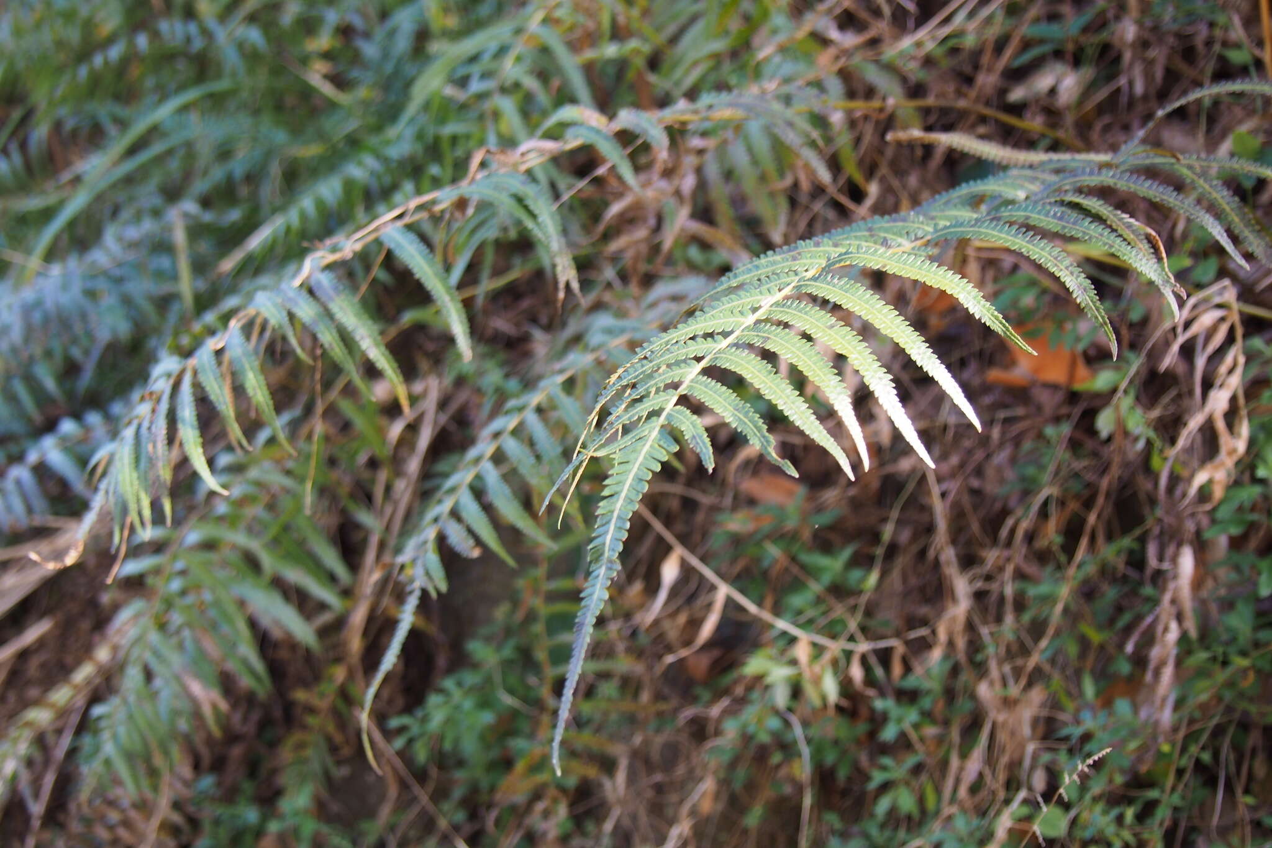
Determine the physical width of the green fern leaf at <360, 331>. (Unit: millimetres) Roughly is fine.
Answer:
16
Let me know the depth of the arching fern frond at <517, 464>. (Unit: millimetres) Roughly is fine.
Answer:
873
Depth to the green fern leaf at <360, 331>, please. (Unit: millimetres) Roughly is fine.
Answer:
809
